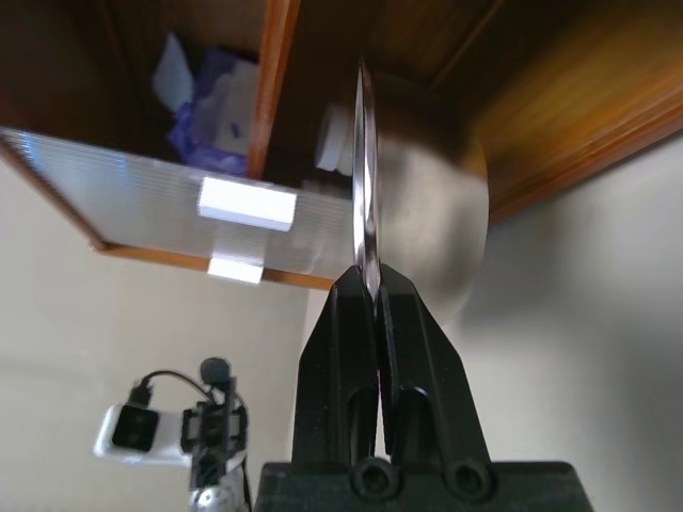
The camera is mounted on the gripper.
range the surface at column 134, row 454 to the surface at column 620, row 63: 444 millimeters
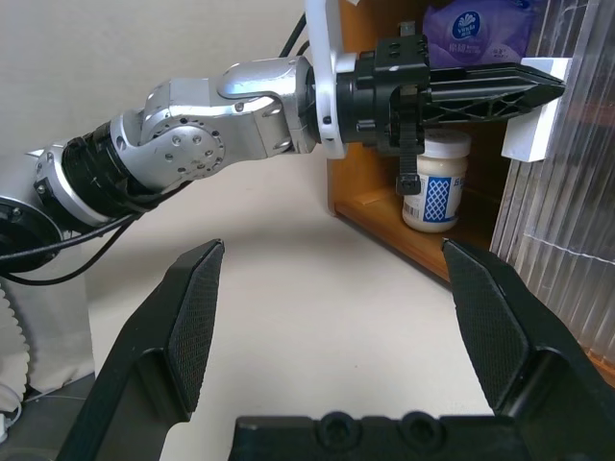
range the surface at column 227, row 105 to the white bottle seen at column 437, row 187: 220 millimeters
